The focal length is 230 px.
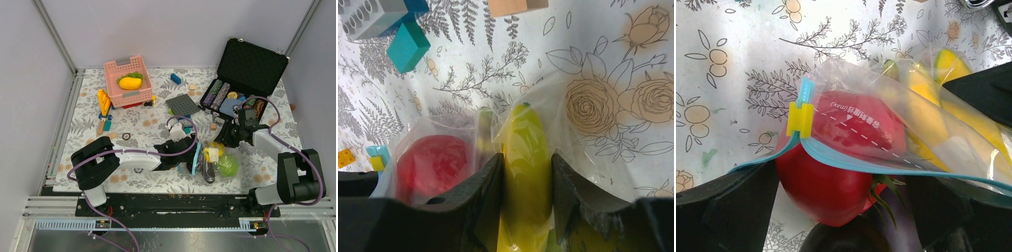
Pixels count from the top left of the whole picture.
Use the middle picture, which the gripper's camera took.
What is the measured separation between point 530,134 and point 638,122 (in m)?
0.07

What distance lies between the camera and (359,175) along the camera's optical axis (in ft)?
0.81

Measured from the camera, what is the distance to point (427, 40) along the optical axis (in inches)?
8.30

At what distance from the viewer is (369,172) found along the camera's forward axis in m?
0.25

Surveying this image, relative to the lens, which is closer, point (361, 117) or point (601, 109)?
point (601, 109)

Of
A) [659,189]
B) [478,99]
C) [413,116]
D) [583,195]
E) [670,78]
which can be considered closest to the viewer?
[583,195]

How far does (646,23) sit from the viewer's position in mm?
107

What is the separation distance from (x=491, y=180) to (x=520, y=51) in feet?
0.32

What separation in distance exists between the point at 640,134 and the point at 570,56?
65 mm

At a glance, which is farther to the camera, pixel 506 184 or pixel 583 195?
pixel 506 184

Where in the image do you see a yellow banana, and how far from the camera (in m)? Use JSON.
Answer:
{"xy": [524, 132], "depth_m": 0.128}

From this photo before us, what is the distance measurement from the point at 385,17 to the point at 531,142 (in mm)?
146

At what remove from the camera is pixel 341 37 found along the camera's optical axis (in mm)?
305

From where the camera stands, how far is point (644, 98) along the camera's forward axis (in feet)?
0.40

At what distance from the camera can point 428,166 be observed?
190 millimetres

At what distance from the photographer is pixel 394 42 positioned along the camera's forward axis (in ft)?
0.72

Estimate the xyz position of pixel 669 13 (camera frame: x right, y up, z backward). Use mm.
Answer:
(77, 54, -100)

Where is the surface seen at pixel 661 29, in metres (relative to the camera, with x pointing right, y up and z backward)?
(0.077, 0.048, -0.104)
